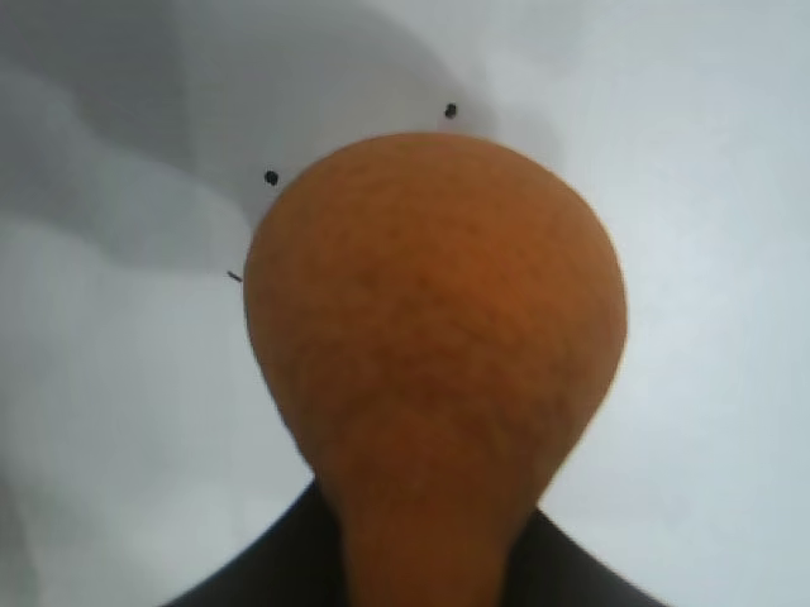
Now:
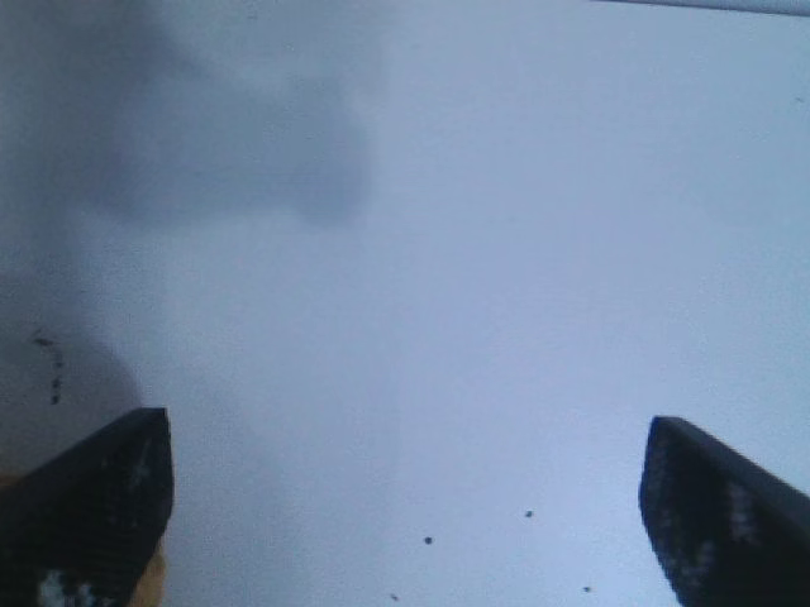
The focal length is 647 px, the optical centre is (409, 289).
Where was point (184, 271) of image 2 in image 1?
out of view
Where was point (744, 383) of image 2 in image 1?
out of view
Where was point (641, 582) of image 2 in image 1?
[646, 235]
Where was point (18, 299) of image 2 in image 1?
out of view
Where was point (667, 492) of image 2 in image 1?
on the gripper
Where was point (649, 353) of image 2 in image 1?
out of view
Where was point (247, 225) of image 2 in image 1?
out of view
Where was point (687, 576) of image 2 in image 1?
on the gripper
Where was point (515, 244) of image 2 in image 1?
out of view
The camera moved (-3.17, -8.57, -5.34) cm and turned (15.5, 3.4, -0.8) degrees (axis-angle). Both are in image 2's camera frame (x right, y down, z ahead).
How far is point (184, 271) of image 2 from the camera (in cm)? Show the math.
Match in image 1: out of view, so can't triangulate
Estimated depth ≈ 30.0 cm
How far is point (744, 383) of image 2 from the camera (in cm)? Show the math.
Match in image 1: out of view, so can't triangulate
Estimated depth ≈ 30.0 cm
